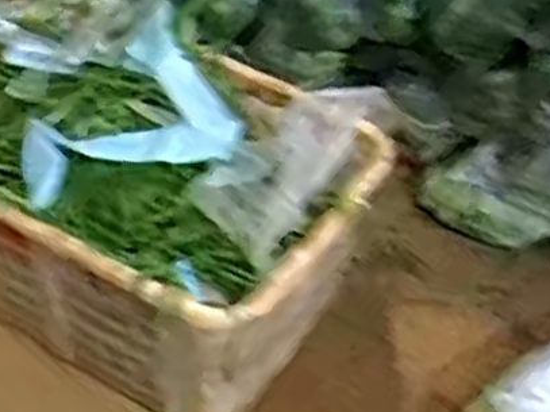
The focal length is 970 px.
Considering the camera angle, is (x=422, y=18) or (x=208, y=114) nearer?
(x=208, y=114)

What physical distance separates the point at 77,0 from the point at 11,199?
46.2 cm

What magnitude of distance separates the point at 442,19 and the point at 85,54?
0.662 meters

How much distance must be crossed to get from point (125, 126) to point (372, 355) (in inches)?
24.19

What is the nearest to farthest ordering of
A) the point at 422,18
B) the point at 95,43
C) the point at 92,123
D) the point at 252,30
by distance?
the point at 92,123 < the point at 95,43 < the point at 422,18 < the point at 252,30

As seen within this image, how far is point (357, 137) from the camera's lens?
1.530m

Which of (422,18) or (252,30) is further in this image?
(252,30)

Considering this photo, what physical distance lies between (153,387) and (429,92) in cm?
85.6

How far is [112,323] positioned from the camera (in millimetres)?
1440

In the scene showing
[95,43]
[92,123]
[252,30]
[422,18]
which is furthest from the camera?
[252,30]

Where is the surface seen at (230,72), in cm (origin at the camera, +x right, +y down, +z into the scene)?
(-7.5, -22.5, 162.4)

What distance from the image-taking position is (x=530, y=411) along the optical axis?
5.105 ft

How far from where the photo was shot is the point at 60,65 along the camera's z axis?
164.3 cm

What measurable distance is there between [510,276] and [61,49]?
960mm

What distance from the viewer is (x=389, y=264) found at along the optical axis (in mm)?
1886

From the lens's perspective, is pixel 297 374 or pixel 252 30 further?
pixel 252 30

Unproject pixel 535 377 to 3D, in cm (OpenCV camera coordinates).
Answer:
(42.2, 27.8, 157.5)

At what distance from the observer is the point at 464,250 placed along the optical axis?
1.936 m

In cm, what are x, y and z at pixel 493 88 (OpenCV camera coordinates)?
(40.9, -22.0, 182.3)

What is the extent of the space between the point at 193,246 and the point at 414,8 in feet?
2.426

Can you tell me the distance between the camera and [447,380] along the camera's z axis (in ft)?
5.477

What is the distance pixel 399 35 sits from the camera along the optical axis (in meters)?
1.927

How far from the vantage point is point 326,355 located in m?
1.743
